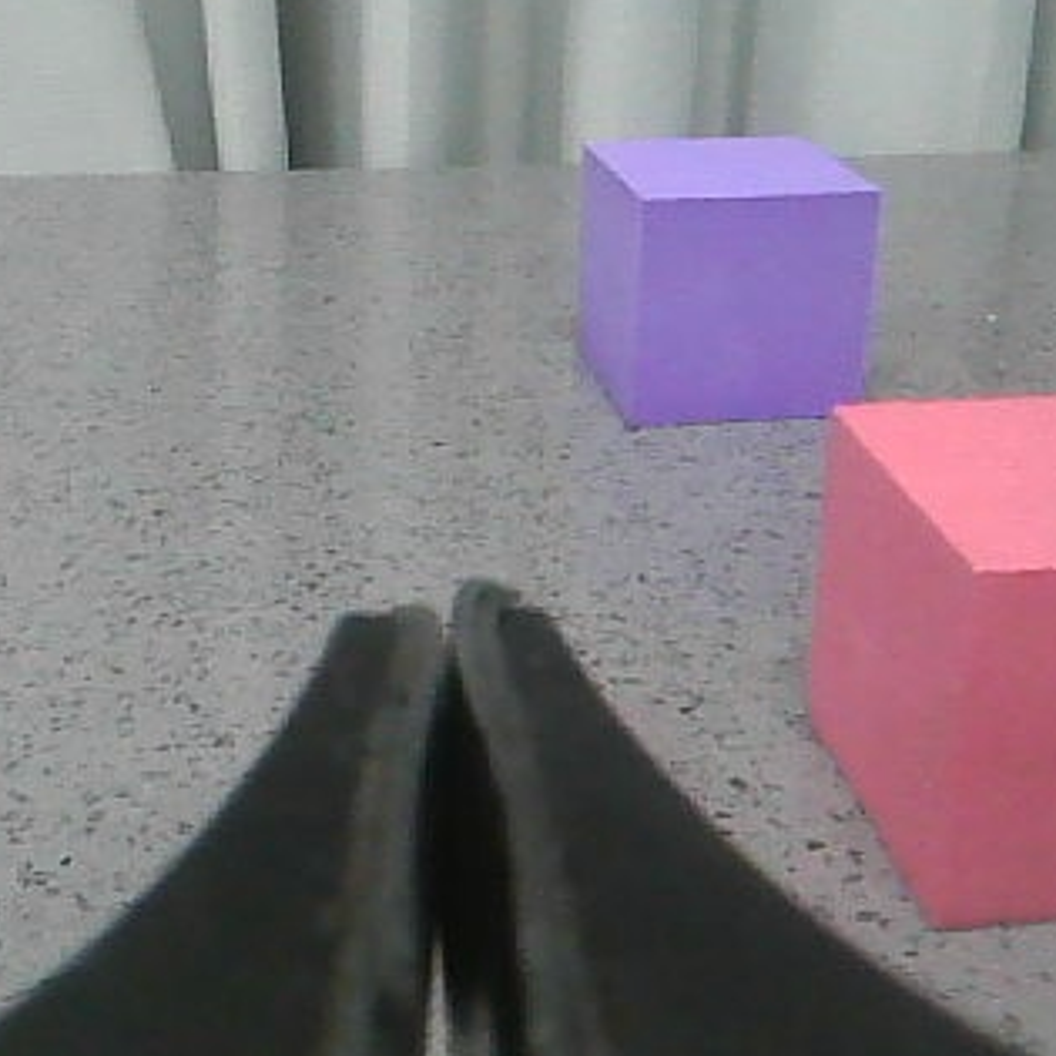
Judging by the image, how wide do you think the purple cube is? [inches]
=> about 3 inches
